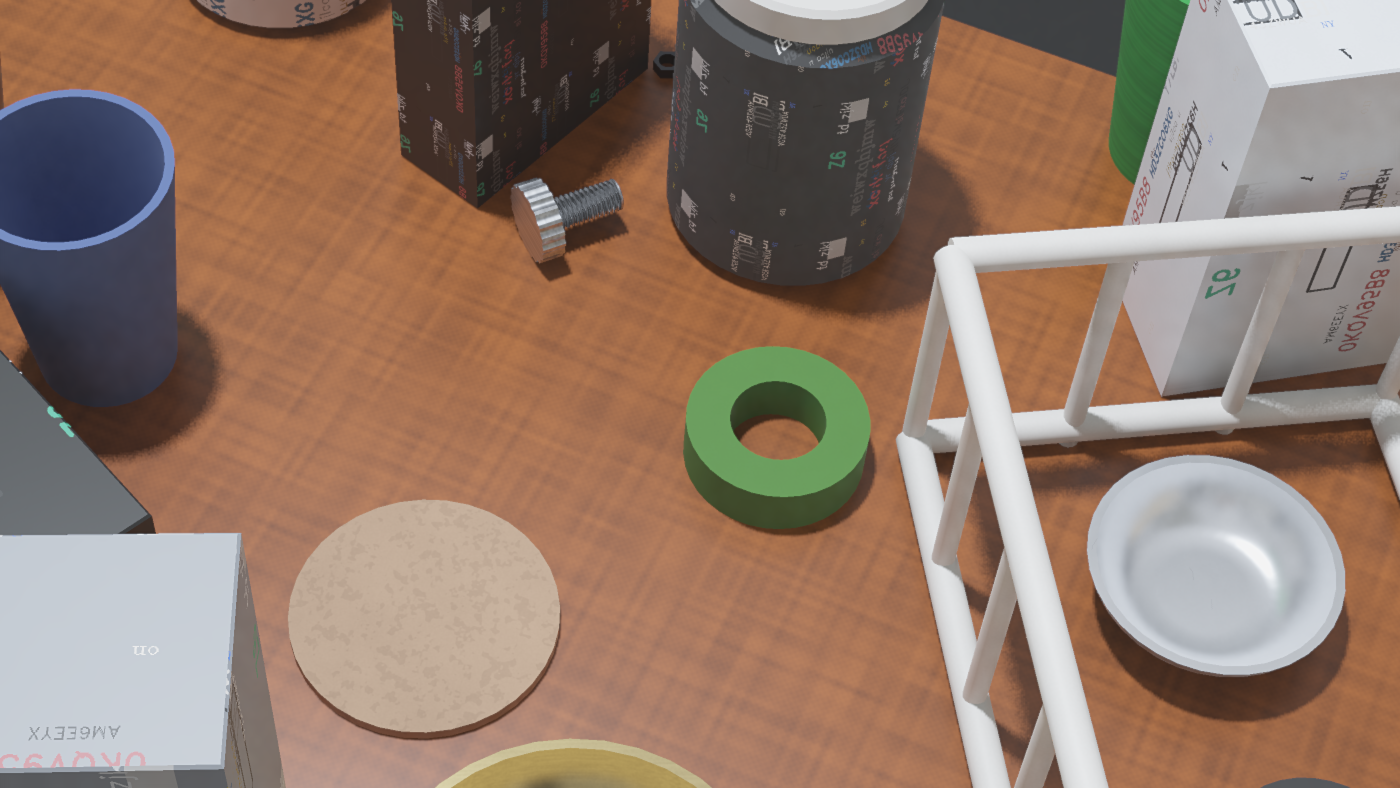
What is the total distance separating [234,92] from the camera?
90.5 centimetres

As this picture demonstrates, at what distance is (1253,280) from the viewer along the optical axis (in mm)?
799

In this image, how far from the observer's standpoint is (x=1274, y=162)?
750 millimetres

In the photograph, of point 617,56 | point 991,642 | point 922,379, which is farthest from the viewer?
point 617,56

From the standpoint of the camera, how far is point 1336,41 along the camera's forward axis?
73.2 cm

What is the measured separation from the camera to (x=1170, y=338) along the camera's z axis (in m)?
0.828

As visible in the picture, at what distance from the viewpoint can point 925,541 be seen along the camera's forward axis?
79.1cm

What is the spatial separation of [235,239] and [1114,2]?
127.5cm

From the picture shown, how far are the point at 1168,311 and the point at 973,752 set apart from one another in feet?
0.576

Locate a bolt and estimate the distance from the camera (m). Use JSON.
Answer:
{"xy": [558, 213], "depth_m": 0.846}

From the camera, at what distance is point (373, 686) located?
29.79 inches

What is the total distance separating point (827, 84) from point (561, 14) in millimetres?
118

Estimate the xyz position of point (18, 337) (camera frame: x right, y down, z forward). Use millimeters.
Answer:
(-232, -19, 833)

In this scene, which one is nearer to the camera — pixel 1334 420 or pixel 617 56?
pixel 1334 420

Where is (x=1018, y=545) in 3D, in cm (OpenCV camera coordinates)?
(8.8, 4.2, 67.6)

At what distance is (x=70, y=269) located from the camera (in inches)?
29.36

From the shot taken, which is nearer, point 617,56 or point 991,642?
point 991,642

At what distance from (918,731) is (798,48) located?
217 millimetres
